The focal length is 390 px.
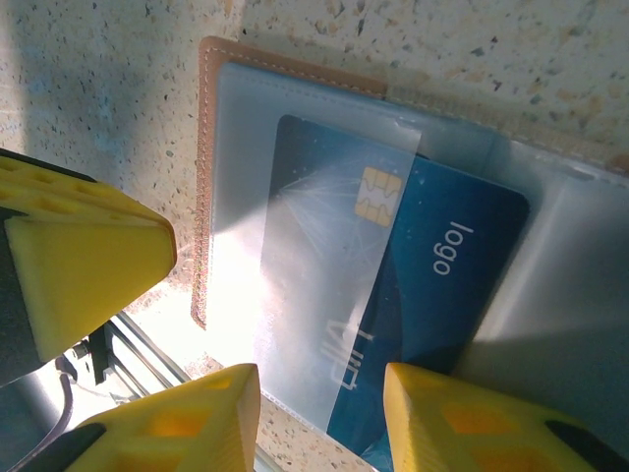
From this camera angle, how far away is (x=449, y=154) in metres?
0.07

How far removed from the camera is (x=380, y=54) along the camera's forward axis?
83 mm

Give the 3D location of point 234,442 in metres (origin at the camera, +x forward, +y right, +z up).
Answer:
(0.069, -0.015, -0.036)

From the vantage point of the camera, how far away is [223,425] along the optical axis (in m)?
0.06

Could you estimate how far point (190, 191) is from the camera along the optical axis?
0.14 metres

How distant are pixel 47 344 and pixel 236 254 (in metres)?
0.05

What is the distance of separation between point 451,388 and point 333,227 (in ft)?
0.14

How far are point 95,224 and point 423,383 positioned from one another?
8.3cm

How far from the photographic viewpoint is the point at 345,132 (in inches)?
3.15

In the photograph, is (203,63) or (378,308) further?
(203,63)

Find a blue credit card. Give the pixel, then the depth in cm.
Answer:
[447,285], 7.7 cm

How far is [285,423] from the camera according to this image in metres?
0.15

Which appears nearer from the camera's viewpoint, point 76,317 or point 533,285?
point 533,285

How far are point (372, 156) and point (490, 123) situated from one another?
0.02 meters

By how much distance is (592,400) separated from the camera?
0.227ft

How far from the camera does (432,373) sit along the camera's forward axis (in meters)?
0.08

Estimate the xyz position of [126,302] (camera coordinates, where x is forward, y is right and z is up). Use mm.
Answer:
(103, -51, -17)

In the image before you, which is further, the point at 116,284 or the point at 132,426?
the point at 116,284
